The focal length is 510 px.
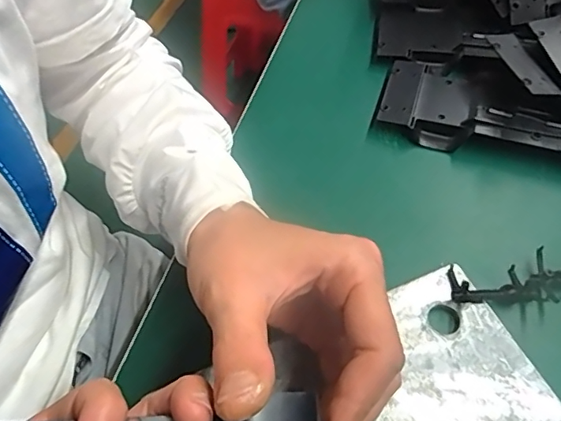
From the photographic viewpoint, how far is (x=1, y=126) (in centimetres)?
24.9

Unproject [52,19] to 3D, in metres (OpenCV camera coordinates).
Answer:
(-0.135, -0.114, 0.302)

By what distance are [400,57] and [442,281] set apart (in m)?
0.200

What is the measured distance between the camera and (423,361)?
0.276 metres

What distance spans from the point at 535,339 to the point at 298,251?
0.167 m

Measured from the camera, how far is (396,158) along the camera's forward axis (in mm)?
373

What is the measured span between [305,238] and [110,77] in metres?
0.220

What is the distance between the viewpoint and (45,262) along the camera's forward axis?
34.2 cm

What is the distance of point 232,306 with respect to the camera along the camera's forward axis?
195 millimetres

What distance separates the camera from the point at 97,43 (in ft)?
1.082

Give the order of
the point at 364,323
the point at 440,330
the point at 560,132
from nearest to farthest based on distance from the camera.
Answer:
the point at 364,323 < the point at 440,330 < the point at 560,132

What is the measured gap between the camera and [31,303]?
1.117 feet

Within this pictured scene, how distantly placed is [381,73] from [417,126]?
0.234ft

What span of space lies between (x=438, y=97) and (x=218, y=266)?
25.1cm

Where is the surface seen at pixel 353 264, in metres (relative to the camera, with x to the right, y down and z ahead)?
(0.031, 0.022, 0.214)

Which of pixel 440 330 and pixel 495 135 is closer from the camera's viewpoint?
pixel 440 330

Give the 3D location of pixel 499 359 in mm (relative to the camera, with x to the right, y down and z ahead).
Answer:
(117, 80, 276)

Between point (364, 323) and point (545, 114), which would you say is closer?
point (364, 323)

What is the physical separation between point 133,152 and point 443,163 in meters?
0.214

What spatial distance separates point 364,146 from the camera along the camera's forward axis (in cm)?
38.3

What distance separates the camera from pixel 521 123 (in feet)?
1.176

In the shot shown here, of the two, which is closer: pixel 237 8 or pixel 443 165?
pixel 443 165

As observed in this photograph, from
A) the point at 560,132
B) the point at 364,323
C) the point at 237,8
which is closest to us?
the point at 364,323
